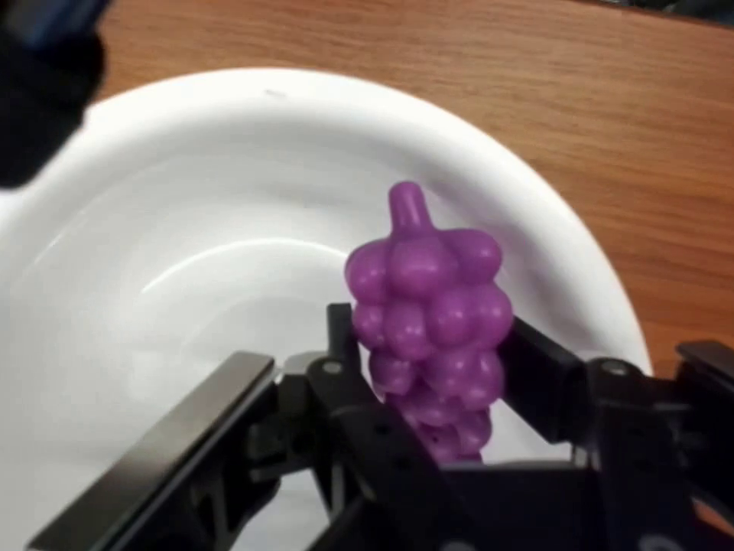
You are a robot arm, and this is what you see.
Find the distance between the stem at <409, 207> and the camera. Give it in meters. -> 0.144 m
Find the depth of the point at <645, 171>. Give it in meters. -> 0.233 m
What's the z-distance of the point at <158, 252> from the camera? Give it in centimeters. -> 18.4 cm
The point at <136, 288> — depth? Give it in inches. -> 7.4 in
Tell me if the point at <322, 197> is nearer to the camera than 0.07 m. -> no
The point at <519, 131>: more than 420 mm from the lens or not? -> no
